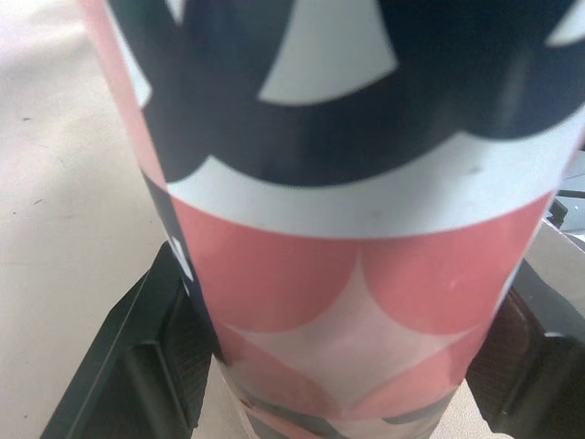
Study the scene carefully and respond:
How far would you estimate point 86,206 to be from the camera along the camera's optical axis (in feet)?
0.524

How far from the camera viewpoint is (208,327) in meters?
0.062

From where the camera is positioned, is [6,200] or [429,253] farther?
[6,200]

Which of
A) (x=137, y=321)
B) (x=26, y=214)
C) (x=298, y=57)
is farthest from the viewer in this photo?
(x=26, y=214)

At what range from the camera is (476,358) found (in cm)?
6.7

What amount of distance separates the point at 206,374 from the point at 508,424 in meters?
0.057

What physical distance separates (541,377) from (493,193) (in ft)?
0.113

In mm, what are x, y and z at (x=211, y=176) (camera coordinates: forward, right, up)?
(48, -11, 6)

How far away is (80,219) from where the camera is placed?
0.154 meters

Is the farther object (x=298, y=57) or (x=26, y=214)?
(x=26, y=214)

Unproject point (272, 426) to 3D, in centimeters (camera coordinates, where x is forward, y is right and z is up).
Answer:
(6.7, -0.4, -3.9)

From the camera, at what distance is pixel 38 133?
19.3 cm

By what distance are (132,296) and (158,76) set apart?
1.53 inches

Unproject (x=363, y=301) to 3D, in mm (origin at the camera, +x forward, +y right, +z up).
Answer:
(54, 10, -12)

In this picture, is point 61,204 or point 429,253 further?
point 61,204

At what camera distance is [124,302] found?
62mm

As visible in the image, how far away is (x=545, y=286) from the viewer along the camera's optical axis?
0.061m

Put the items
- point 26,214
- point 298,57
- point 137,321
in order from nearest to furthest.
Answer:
1. point 298,57
2. point 137,321
3. point 26,214

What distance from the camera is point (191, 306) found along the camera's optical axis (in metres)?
0.063

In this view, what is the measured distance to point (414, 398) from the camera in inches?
2.38
